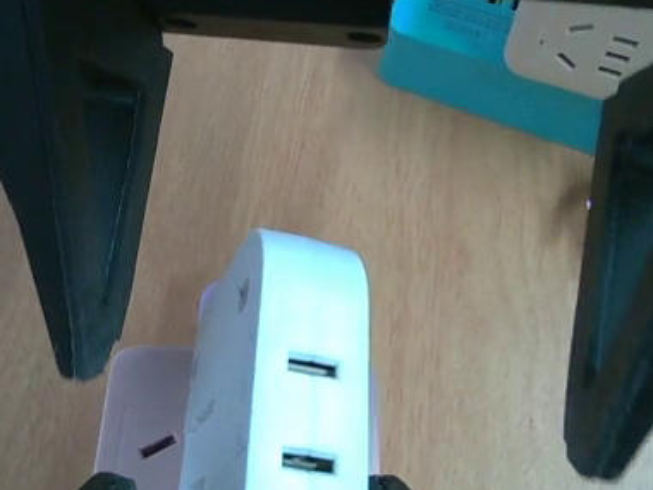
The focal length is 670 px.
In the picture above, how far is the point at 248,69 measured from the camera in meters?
0.304

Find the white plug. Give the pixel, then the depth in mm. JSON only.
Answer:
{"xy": [274, 468], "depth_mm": 82}

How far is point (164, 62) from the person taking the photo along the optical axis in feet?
0.496

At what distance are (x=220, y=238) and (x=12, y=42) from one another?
169 mm

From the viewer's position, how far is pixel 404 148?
28.6 centimetres

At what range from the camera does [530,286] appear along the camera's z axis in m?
0.259

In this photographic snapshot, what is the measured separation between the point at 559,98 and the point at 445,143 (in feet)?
0.148

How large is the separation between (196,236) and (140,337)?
47mm

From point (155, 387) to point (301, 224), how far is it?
0.134 m

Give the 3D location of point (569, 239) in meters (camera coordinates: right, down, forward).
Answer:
(0.091, -0.002, 0.269)

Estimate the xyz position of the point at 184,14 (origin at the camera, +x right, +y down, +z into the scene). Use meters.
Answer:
(-0.029, -0.047, 0.137)

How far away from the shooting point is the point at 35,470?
0.216 metres

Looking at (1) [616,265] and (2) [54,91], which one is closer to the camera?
(2) [54,91]

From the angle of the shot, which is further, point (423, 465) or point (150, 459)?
point (423, 465)

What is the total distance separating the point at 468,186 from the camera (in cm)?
27.8

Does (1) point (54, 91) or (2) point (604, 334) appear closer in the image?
(1) point (54, 91)

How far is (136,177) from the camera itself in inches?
5.47

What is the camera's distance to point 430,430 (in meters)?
0.231
